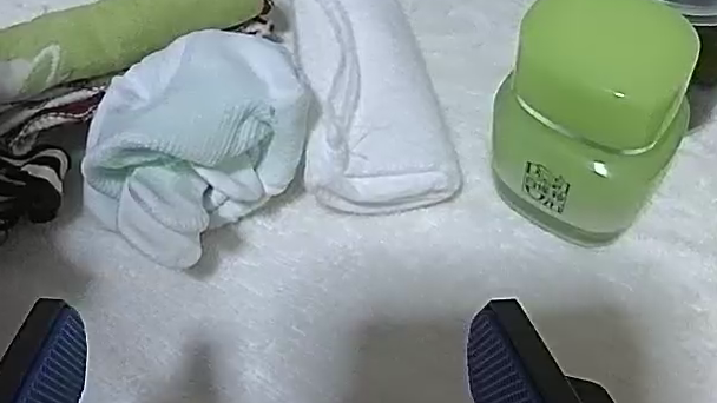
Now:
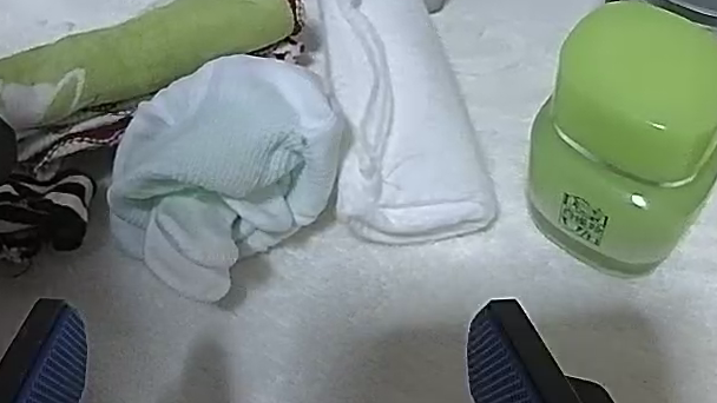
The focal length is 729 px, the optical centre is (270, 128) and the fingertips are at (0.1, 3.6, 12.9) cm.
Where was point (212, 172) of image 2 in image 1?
[184, 142]
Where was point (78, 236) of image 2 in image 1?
[53, 207]
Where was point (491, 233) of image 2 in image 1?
[456, 204]
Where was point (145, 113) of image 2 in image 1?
[118, 87]
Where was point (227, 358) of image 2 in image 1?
[200, 326]
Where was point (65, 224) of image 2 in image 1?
[40, 196]
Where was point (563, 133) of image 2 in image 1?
[525, 104]
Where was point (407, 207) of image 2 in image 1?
[373, 177]
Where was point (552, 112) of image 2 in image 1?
[514, 84]
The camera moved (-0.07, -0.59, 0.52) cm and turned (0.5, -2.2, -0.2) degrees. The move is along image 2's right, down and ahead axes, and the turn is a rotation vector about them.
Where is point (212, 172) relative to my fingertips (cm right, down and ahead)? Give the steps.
Same point in image 1: (184, 142)
Lens distortion: small
Without the rotation = (184, 142) rotated by (-0.5, 2.2, 0.2) degrees = (212, 148)
Shift in y = 148 - 172 = -24 px
Pixels from centre = 148 - 128 = 20 px
Depth = (focal length × move down - pixels from centre × move ahead) / shift = (729 × (-0.59) - 20 × 0.52) / (-24) = (-430.11 - 10.4) / (-24) = -440.51 / (-24) = 18.4 cm
Right of the camera = (x - centre x) × depth / focal length = (212 - 270) × 18.4 / 729 = -1.5 cm
Down from the camera = (y - centre y) × depth / focal length = (172 - 128) × 18.4 / 729 = 1.1 cm
From the fingertips = (right, down, depth) - fingertips = (-1.5, 1.1, 18.4) - (0.1, 3.6, 12.9) = (-1.6, -2.5, 5.5) cm
If I closed now, would that point be between the fingertips? no
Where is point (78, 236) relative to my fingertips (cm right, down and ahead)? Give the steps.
Same point in image 1: (53, 207)
Lens distortion: small
Without the rotation = (53, 207) rotated by (-0.5, 2.2, 0.2) degrees = (83, 212)
Shift in y = 212 - 236 = -24 px
Pixels from centre = 212 - 128 = 84 px
Depth = (focal length × move down - pixels from centre × move ahead) / shift = (729 × (-0.59) - 84 × 0.52) / (-24) = (-430.11 - 43.68) / (-24) = -473.79 / (-24) = 19.7 cm
Right of the camera ≈ -5.4 cm
Down from the camera ≈ 3.0 cm
From the fingertips = (right, down, depth) - fingertips = (-5.4, 3.0, 19.7) - (0.1, 3.6, 12.9) = (-5.5, -0.6, 6.8) cm
If I closed now, would that point be between the fingertips? no
